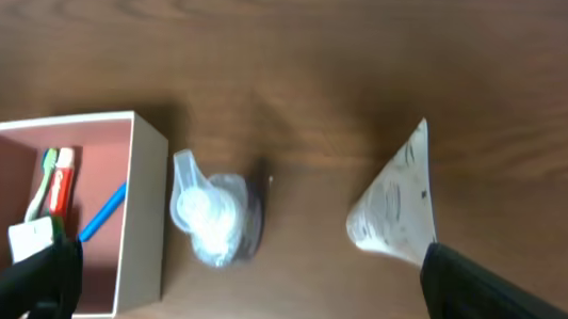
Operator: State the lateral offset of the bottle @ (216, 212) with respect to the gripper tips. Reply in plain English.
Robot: The lateral shift required before the jaws line up with the bottle @ (216, 212) is 0.026 m left.
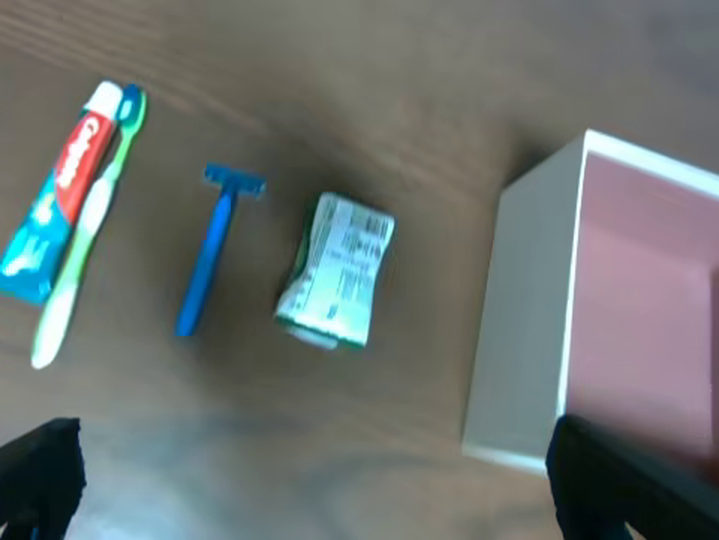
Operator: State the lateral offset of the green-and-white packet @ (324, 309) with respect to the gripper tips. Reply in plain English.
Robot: The lateral shift required before the jaws line up with the green-and-white packet @ (324, 309) is 0.012 m right.
